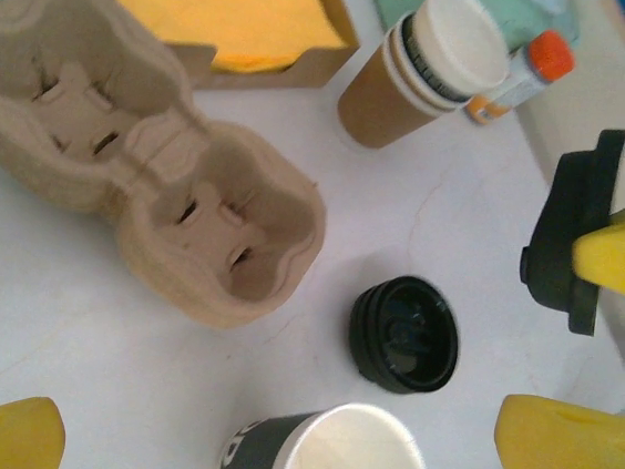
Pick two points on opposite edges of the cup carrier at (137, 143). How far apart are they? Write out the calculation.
True span: about 9.6 cm
Edges: (77, 211), (189, 87)
Span in pixels = sqrt((189 - 77)^2 + (211 - 87)^2) = 167 px
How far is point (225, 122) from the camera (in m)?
0.260
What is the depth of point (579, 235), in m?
0.161
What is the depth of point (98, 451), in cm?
25.2
